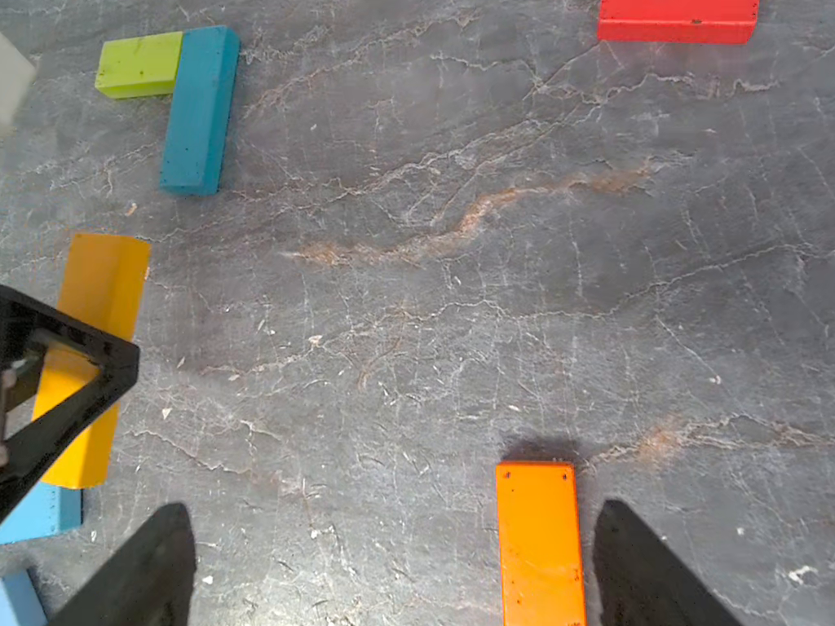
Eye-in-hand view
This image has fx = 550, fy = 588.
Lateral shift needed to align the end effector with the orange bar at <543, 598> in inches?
2.1 in to the right, more or less.
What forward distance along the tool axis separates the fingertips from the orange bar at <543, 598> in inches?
2.4 in from the fingertips.
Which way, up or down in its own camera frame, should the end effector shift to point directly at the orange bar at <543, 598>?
Down, in the image.
